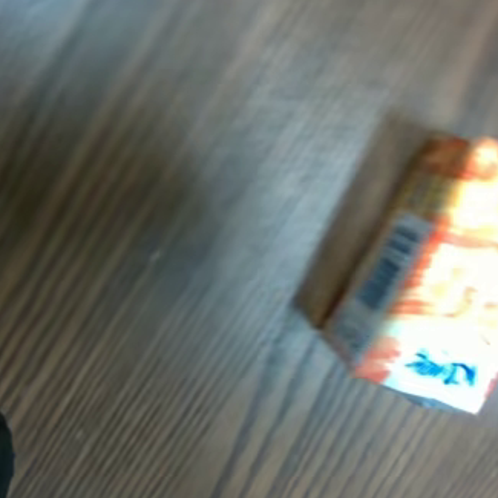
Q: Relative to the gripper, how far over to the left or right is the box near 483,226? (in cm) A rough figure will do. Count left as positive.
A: -6
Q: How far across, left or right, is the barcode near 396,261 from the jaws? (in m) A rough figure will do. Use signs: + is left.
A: -0.04
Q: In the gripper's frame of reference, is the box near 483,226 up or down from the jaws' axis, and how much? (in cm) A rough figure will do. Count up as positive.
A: 2
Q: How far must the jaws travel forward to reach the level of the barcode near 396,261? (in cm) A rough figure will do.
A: 6
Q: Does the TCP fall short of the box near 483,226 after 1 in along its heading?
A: Yes
